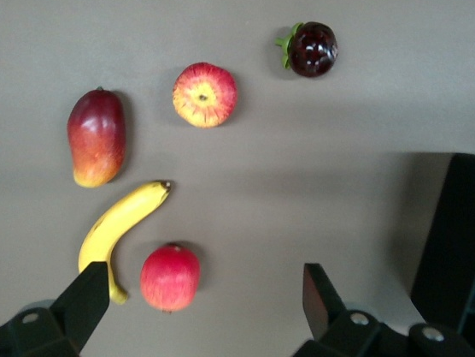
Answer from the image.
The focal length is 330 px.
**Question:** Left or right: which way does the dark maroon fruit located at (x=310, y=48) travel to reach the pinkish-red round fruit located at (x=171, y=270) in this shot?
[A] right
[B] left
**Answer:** B

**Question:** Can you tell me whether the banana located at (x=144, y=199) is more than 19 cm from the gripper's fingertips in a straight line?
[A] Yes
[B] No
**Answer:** A

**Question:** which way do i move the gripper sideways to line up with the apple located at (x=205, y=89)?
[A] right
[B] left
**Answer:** B

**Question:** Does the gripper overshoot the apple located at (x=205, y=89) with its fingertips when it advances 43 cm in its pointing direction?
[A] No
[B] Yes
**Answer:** B

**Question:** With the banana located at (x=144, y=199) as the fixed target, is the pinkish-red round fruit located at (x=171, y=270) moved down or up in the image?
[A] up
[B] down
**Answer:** A

